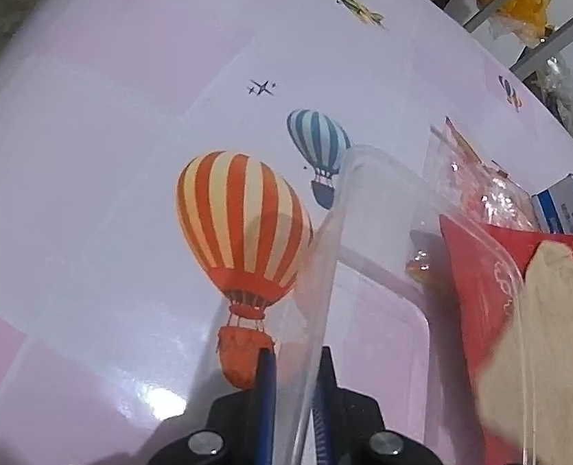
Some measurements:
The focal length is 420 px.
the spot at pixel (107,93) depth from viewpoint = 0.165 m
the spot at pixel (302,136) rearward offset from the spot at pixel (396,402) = 0.050 m
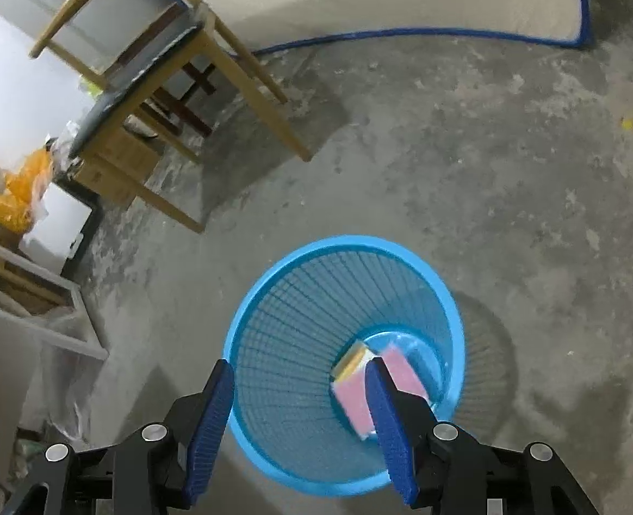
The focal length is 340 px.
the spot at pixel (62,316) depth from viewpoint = 0.904 m
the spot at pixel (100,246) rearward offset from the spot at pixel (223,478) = 0.682 m
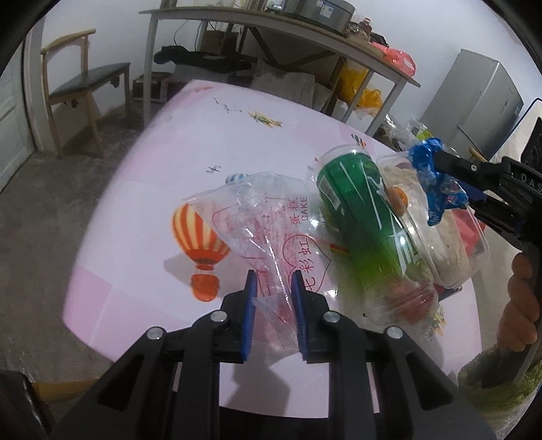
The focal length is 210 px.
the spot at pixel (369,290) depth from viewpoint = 0.151 m
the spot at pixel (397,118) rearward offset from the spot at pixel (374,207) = 1.482 m
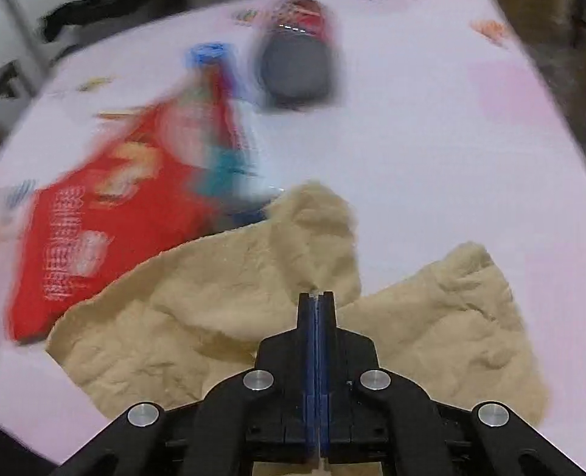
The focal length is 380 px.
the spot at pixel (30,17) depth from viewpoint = 1.174 m
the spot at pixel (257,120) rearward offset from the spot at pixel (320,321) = 0.166 m
